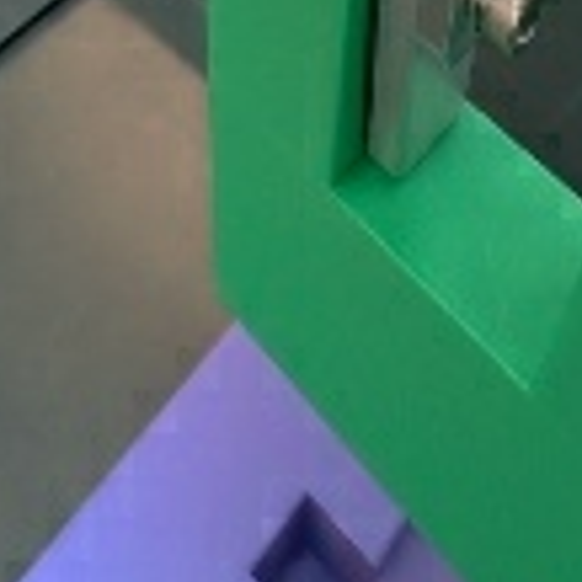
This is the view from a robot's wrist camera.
Given the spot at column 72, row 24 and the spot at column 141, row 307, return the one farther from the camera. Use a full sentence.
Answer:
Between the spot at column 72, row 24 and the spot at column 141, row 307, the one lying at greater depth is the spot at column 72, row 24.
Camera-to-spot at column 520, row 429 range? Use a full sentence.
Answer:
The spot at column 520, row 429 lies at roughly 13.6 centimetres from the camera.
How far is the spot at column 82, row 451 from me, looking through this camera? Use a full sentence.
Answer:
The distance from the camera to the spot at column 82, row 451 comes out to 40.3 centimetres.
In this image, which is closer: the spot at column 312, row 307 or the spot at column 109, row 72? Use a full sentence.
Answer:
Measured from the camera, the closer of the spot at column 312, row 307 and the spot at column 109, row 72 is the spot at column 312, row 307.
